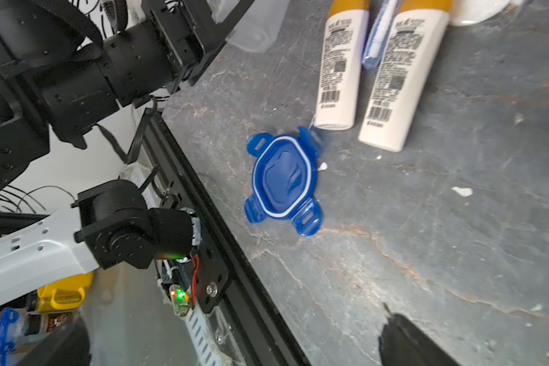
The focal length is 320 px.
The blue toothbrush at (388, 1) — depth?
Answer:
Approx. 26.8 centimetres
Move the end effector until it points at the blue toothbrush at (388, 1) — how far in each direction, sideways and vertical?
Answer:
Right 12.6 centimetres; up 7.3 centimetres
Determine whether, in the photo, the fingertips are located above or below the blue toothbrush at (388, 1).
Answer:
Below
